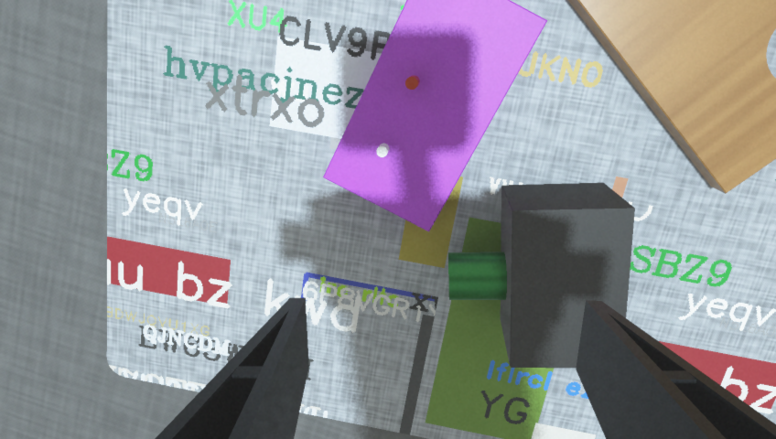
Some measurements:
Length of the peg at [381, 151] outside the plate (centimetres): 0.8
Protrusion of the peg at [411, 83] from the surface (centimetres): 1.5
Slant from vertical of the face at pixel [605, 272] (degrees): 90
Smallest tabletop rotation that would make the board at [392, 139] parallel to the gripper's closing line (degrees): 64
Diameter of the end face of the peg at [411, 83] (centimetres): 0.5
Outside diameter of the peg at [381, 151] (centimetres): 0.5
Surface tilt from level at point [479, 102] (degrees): 0
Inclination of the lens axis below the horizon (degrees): 72
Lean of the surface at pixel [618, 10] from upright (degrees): 90
